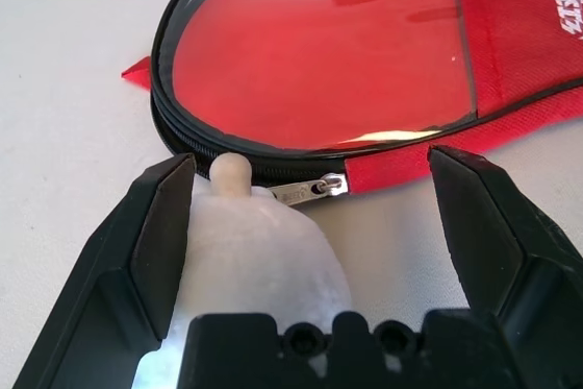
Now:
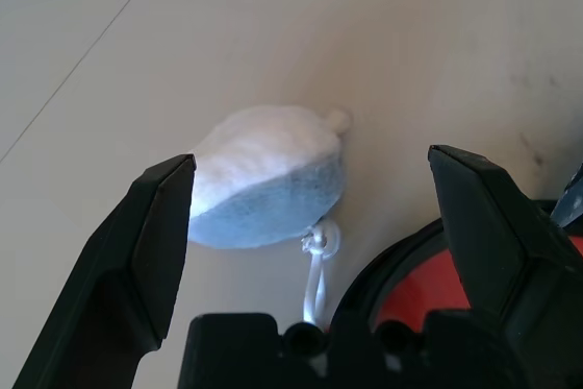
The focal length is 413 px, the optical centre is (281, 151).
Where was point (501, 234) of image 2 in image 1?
on the gripper
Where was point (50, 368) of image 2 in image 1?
on the gripper
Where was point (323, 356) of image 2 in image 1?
on the gripper
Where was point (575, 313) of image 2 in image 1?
on the gripper
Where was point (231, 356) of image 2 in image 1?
on the gripper
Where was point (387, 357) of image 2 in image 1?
on the gripper
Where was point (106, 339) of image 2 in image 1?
on the gripper
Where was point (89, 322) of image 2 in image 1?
on the gripper
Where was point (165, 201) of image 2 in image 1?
on the gripper
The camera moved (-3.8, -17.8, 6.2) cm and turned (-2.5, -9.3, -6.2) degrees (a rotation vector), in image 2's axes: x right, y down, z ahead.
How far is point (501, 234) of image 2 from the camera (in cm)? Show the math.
Match in image 1: it moves with the camera, so can't triangulate
Depth ≈ 8.2 cm
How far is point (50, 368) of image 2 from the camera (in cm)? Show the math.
Match in image 1: it moves with the camera, so can't triangulate
Depth ≈ 6.1 cm
